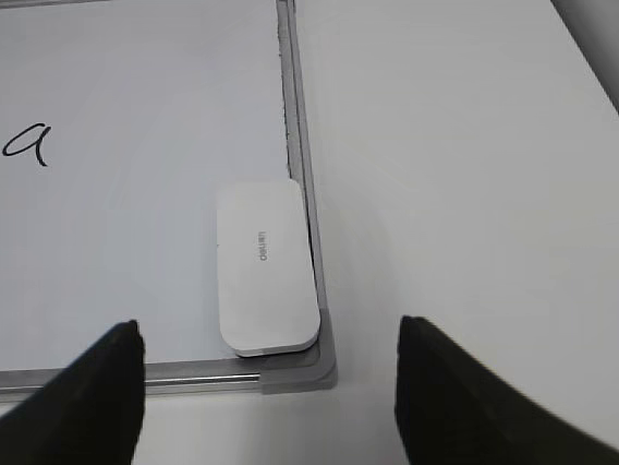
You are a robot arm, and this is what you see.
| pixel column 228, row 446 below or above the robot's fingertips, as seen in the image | below |
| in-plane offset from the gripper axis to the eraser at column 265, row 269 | right 0.2 cm, down 9.4 cm |
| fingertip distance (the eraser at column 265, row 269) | 24.4 cm |
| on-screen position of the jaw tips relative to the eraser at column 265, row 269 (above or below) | below |
